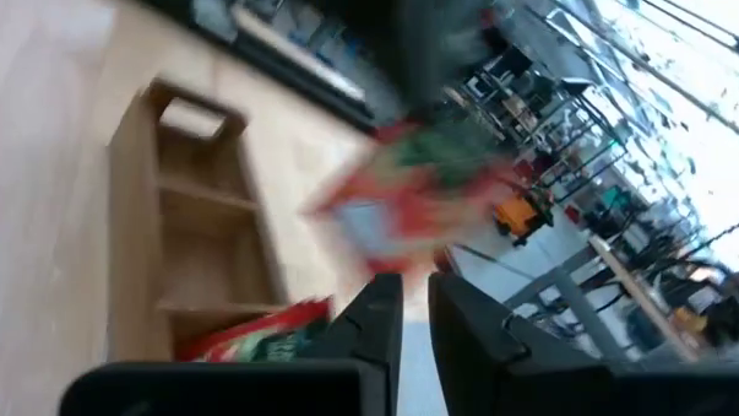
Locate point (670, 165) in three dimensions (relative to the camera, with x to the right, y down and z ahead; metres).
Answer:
(3.009, -0.428, 3.862)

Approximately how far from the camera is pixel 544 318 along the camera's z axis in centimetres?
251.2

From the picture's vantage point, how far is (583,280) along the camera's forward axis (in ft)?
9.051

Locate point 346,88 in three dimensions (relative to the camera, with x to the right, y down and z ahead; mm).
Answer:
(-40, -207, 694)

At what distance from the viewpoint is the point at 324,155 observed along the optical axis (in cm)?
50.3

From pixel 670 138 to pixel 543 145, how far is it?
120.6 cm

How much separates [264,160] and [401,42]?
0.267 metres

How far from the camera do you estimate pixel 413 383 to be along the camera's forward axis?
1.097ft

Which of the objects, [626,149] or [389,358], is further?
[626,149]

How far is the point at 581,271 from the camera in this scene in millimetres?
2625

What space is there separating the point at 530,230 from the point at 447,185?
4.084 m

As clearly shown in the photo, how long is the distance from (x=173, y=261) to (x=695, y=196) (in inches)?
185.96

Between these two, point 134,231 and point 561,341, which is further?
point 134,231

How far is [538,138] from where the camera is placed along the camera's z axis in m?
4.578

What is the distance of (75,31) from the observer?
1.090 ft

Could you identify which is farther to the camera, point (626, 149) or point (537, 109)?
point (537, 109)

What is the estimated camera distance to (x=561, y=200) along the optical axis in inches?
177.09
